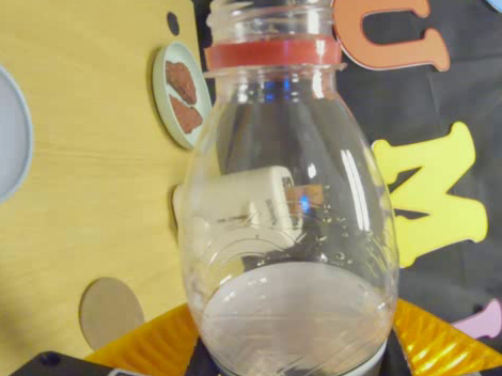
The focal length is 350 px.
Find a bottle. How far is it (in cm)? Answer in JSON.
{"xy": [281, 196], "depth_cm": 8.5}
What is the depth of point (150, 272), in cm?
43.7
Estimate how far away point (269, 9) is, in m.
0.082
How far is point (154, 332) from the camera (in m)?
0.107
